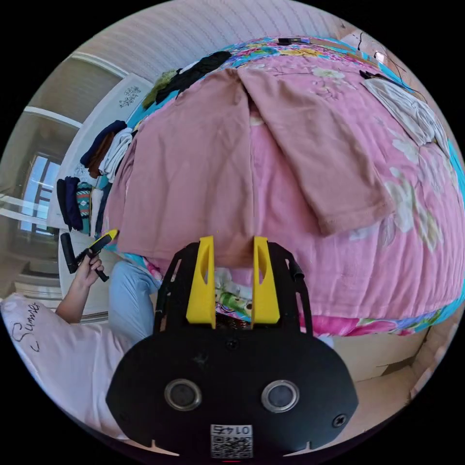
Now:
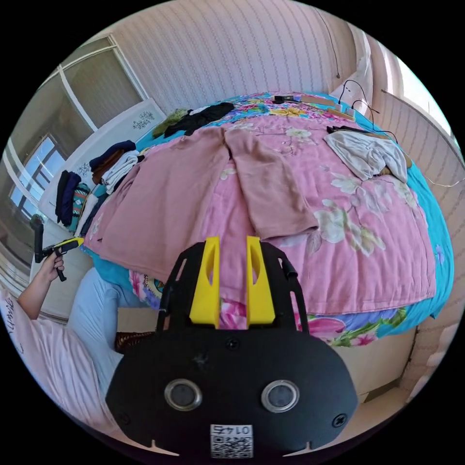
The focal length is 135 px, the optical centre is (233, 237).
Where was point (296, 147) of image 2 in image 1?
[333, 89]
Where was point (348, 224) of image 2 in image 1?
[416, 205]
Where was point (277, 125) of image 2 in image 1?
[298, 64]
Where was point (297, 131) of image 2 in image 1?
[326, 72]
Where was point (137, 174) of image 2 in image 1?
[135, 151]
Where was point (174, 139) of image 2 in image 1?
[168, 101]
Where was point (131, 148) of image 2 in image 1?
[121, 128]
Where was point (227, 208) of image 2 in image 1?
[262, 177]
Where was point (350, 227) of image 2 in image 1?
[418, 210]
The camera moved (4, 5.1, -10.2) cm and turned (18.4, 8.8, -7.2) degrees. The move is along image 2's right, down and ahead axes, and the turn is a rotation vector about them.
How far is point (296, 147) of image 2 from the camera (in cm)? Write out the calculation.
Same point in image 1: (333, 89)
Lens distortion: too large to triangulate
Depth by eye ≈ 40.2 cm
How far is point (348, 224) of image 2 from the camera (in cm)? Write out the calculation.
Same point in image 1: (416, 205)
Lens distortion: too large to triangulate
Depth by eye ≈ 24.0 cm
